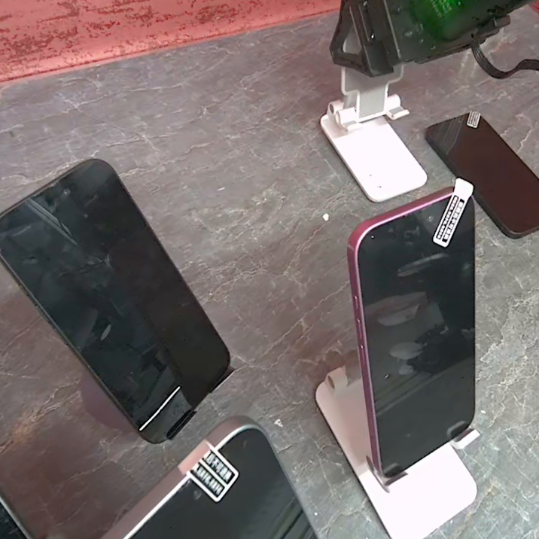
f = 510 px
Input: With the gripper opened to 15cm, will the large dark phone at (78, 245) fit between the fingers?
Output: Yes
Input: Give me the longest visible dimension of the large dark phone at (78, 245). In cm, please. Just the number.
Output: 14.6
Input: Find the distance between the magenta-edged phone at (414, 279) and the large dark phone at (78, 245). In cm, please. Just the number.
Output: 17.3
